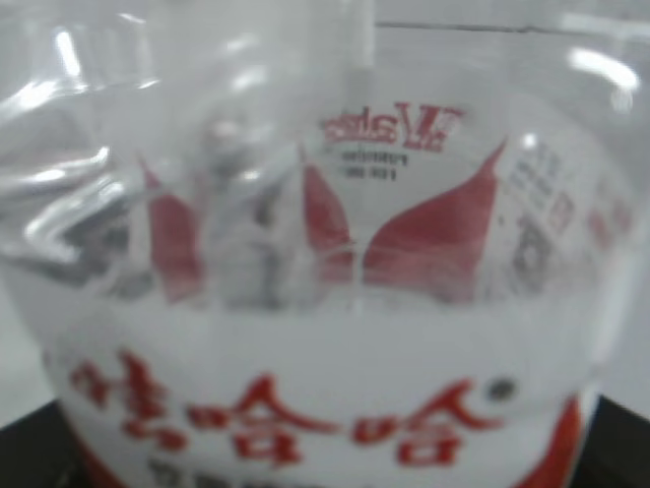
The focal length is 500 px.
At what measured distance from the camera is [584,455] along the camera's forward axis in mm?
61

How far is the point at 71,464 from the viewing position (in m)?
0.060

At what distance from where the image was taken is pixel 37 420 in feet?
0.232

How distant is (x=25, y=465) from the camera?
0.059 m

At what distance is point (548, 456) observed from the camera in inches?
2.53

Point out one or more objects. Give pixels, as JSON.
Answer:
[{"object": "label", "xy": [304, 395]}]

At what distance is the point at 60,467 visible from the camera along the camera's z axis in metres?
0.059

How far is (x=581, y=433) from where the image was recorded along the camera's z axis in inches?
2.60
